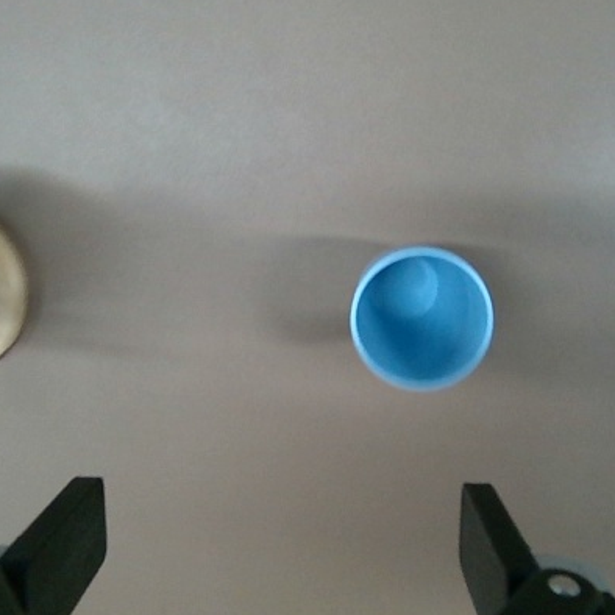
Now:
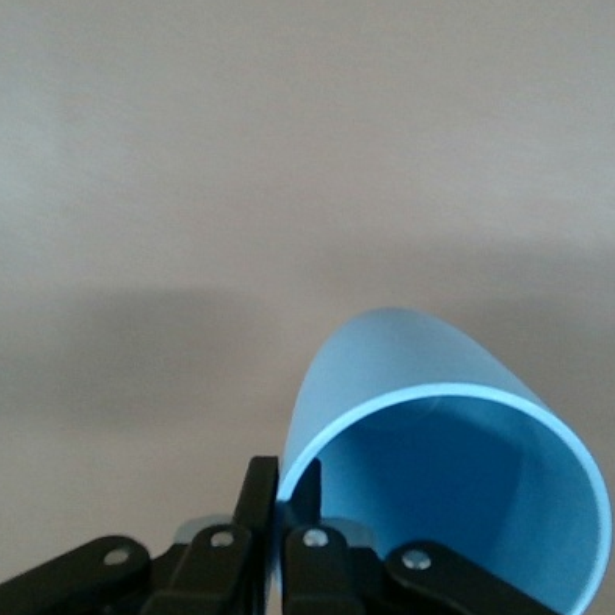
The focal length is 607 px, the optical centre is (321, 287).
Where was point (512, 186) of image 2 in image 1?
out of view
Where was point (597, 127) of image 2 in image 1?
out of view
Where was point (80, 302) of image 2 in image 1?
[519, 335]
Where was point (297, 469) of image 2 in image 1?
moved
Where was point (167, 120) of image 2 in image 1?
[611, 186]
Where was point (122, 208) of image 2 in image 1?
[563, 259]
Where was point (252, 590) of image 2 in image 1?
on the gripper
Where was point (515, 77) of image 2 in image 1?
out of view
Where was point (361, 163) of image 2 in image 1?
out of view
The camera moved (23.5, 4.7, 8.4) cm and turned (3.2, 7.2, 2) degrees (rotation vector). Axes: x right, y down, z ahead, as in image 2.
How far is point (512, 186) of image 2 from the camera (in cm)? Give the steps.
In image 1: out of view, so can't triangulate
Estimated depth ≈ 38.2 cm
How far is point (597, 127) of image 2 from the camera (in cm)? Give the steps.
In image 1: out of view, so can't triangulate
Estimated depth ≈ 38.2 cm
